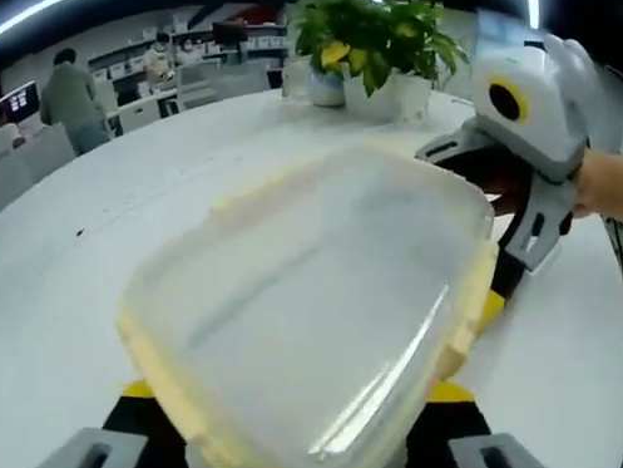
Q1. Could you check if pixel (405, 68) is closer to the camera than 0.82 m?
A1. yes

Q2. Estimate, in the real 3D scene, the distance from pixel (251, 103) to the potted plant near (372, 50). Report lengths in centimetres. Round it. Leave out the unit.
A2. 46

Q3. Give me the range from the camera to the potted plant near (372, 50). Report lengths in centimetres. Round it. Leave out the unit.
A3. 40

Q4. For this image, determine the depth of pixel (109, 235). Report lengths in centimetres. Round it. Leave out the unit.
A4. 23

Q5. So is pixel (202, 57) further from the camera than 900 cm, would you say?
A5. no

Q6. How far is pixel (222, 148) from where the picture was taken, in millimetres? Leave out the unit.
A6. 400

